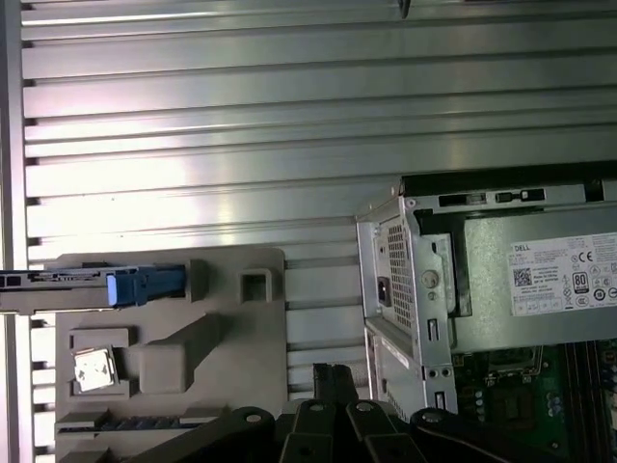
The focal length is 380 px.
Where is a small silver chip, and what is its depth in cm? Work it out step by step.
Position in the image: (94, 367)
Edges: (74, 372), (114, 365)
Size in pixels = sqrt((114 - 74)**2 + (372 - 365)**2) = 41 px
Real size ~ 3.6 cm
Depth = focal length * real size / size in pixels = 380 * 3.6 / 41 = 33.4 cm
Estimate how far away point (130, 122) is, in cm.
37.7
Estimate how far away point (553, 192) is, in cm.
21.1
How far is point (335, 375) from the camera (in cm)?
14.6
